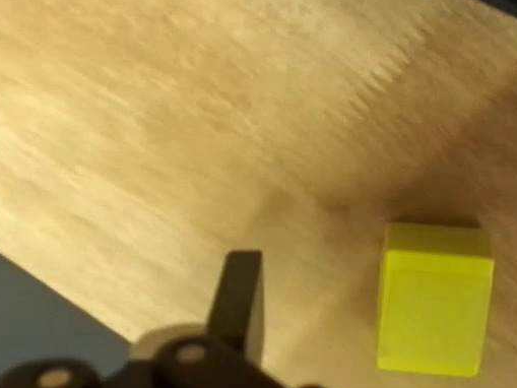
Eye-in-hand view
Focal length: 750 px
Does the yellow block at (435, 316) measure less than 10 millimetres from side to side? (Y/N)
N

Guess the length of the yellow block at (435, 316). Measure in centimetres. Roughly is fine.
4 centimetres

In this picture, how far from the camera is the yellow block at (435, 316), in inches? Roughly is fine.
8 inches

